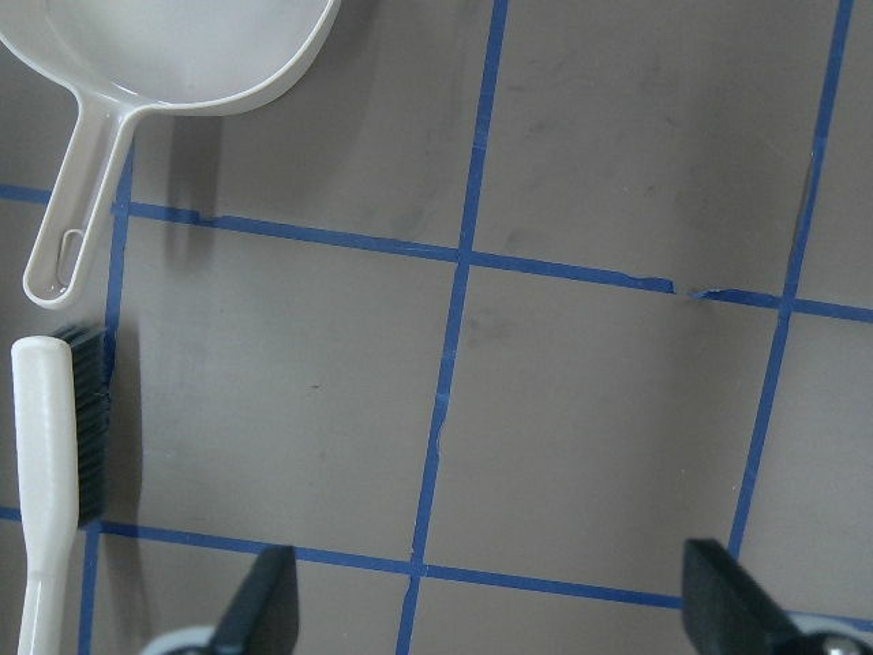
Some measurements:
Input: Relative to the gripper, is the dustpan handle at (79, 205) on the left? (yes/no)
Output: Yes.
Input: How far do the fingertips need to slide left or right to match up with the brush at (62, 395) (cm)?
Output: 25.6 cm to the left.
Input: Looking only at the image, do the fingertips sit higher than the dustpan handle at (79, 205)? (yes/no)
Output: No.
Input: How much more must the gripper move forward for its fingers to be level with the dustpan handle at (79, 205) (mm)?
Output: 257 mm.
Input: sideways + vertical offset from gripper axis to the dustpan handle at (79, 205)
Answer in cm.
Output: 24.4 cm to the left, 11.4 cm up.
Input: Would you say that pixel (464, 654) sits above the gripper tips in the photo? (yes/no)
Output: No.
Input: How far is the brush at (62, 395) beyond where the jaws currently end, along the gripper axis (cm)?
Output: 24.7 cm.
